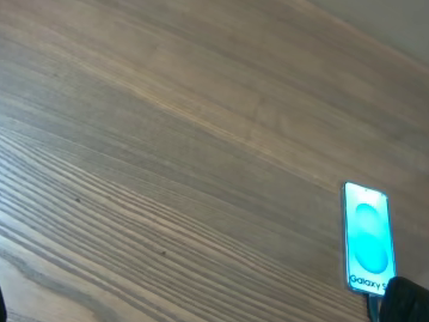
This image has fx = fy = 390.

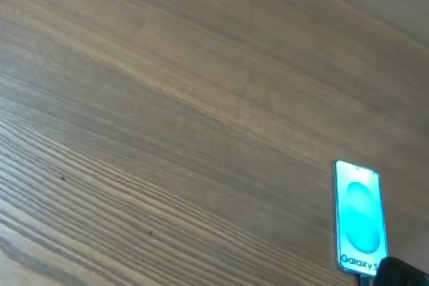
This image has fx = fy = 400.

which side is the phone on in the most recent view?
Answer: Right.
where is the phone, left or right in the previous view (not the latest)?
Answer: Right.
